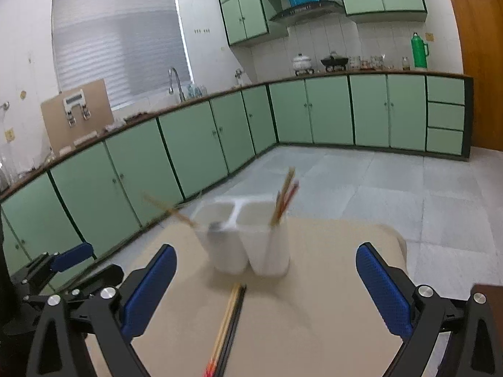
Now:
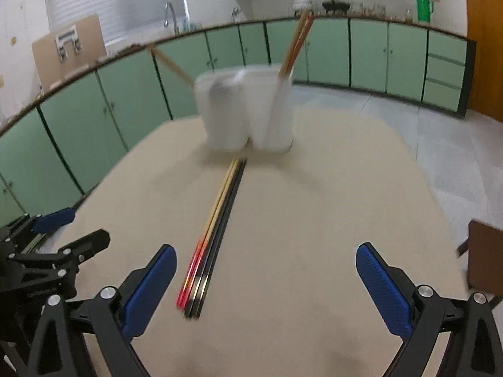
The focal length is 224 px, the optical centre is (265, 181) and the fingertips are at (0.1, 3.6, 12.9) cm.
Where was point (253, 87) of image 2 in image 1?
[248, 233]
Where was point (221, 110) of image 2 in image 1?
[220, 247]
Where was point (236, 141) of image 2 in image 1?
[237, 265]
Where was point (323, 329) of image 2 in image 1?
out of view
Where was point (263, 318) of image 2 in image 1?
out of view
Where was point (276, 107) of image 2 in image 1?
[270, 246]
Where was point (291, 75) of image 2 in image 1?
[282, 218]
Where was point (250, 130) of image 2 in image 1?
[249, 260]
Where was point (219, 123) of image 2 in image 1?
[220, 254]
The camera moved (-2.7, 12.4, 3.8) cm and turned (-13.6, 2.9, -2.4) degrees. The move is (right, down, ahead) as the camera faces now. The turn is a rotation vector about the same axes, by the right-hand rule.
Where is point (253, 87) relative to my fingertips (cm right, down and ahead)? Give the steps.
In image 1: (248, 233)
Lens distortion: too large to triangulate
Depth by eye: about 28.2 cm
Right of the camera: about -1.6 cm
Down from the camera: about -12.7 cm
Offset = (right, down, depth) - fingertips = (-1.6, -12.7, 28.2) - (0.1, 3.6, 12.9) = (-1.7, -16.3, 15.3) cm
If I closed now, would that point be between the fingertips? no
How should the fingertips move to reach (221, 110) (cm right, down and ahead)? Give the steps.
In image 1: (220, 247)
Lens distortion: too large to triangulate
Depth by eye: about 31.9 cm
Right of the camera: about -6.6 cm
Down from the camera: about -10.6 cm
Offset = (right, down, depth) - fingertips = (-6.6, -10.6, 31.9) - (0.1, 3.6, 12.9) = (-6.7, -14.2, 19.0) cm
If I closed now, would that point be between the fingertips? no
